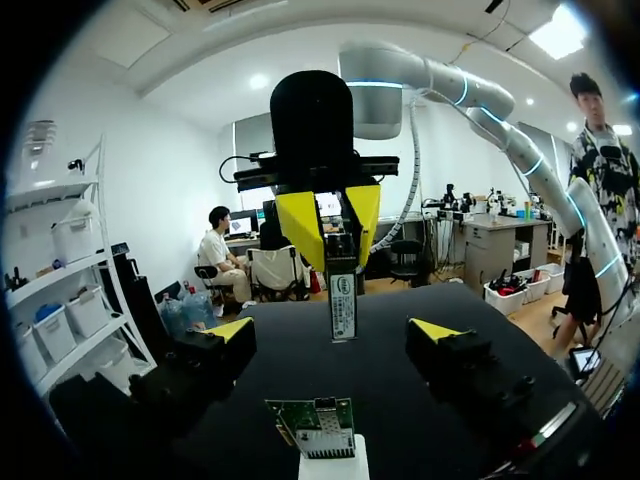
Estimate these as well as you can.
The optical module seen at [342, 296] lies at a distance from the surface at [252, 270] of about 5.7 ft.
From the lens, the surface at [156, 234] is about 5.4 ft away.
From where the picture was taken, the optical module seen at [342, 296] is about 0.3 ft away.
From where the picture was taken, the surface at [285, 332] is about 1.5 ft away.
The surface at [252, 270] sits 5.6 ft from the camera.
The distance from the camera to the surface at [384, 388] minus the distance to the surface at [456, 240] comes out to -6.1 ft.
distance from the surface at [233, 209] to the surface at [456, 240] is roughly 10.3 ft
